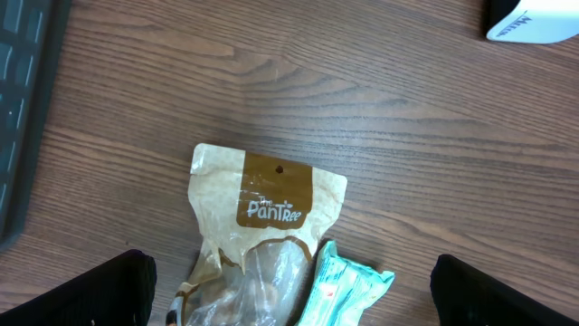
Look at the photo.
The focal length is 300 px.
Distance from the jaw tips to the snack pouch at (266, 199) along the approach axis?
roughly 14.2 centimeters
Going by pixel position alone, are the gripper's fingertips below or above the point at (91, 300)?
above
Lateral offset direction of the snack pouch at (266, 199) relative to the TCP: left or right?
left
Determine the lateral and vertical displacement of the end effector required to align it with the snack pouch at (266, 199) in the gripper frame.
left: 2.0 centimeters / down: 6.6 centimeters
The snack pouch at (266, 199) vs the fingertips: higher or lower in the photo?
higher
